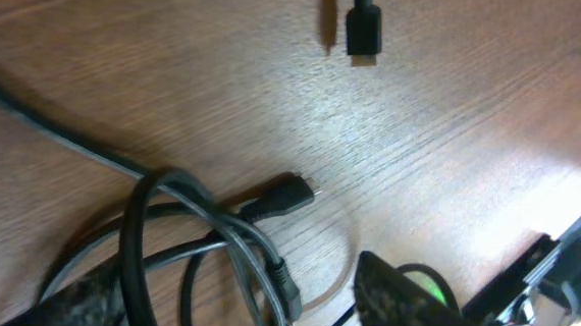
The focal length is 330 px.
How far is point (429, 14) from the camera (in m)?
0.186
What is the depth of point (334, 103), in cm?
17.5
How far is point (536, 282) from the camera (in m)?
0.474
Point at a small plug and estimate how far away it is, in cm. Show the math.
Position in the image: (364, 15)
Edges: (350, 10), (380, 10)
Apparent size = 380 - 350 = 30 px
Physical size ≈ 1.3 cm
Depth = focal length * physical size / apparent size = 330 * 1.3 / 30 = 14.3 cm
